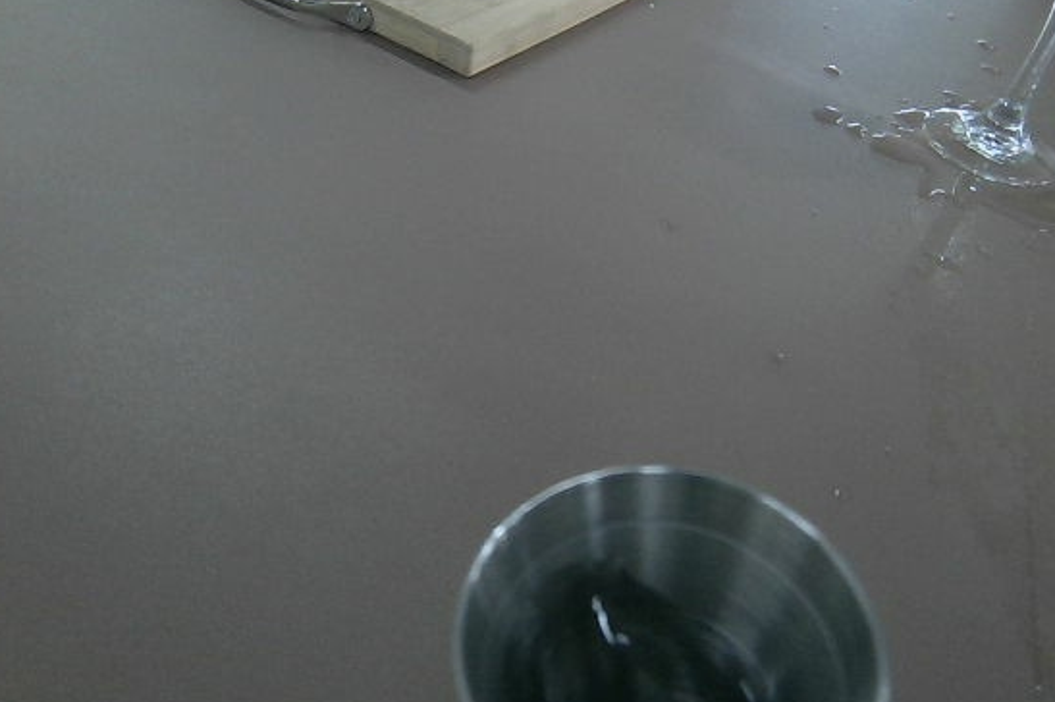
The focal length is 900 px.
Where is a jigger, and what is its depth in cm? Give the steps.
Position in the image: (697, 556)
Opposite edges: (456, 637), (882, 637)
Span in the image = 882 − 456 = 426 px
True span ≈ 9.0 cm
Distance from the camera = focal length × true span ÷ span in the image = 900 × 9.0 ÷ 426 = 19.0 cm
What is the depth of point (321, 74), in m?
0.40
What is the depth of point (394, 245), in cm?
32.5
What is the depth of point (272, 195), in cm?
33.4
